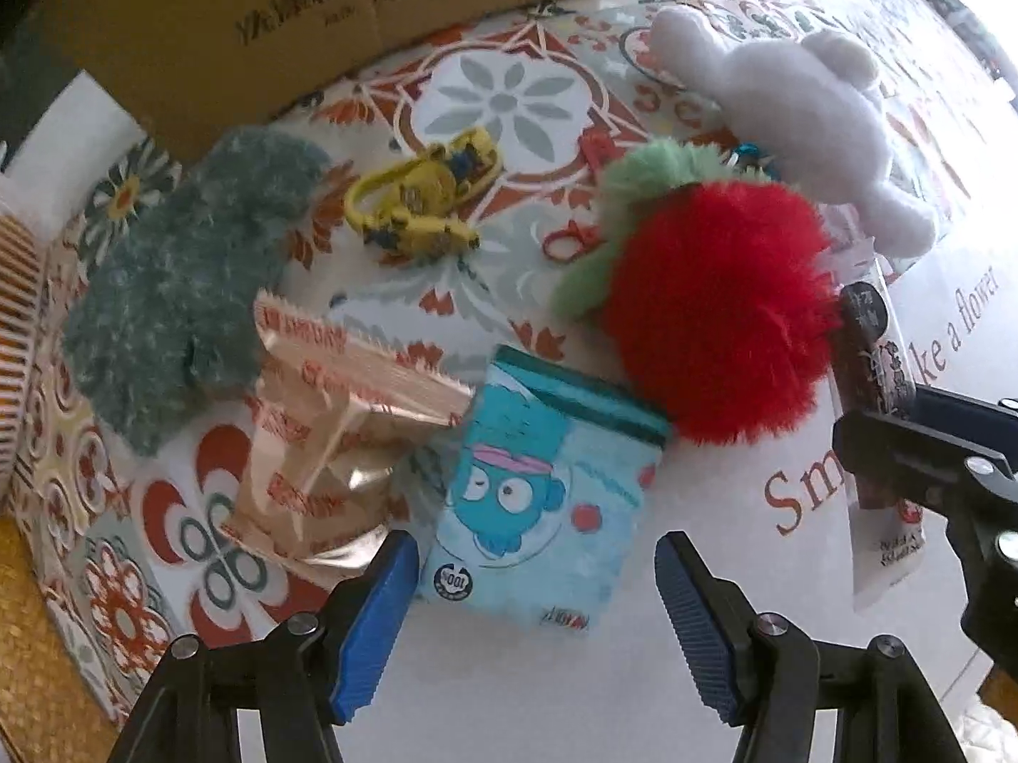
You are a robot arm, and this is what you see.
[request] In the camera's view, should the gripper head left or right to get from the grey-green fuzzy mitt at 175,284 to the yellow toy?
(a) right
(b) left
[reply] (a) right
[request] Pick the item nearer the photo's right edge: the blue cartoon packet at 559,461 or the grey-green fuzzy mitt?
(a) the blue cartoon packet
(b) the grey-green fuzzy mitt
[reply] (a) the blue cartoon packet
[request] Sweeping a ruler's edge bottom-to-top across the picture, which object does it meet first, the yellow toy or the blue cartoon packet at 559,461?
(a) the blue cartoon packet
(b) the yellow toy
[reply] (a) the blue cartoon packet
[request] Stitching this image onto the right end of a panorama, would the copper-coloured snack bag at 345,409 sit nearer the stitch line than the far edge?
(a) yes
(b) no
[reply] (a) yes
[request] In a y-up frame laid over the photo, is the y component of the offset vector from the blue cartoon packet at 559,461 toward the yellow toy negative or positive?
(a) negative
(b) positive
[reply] (b) positive
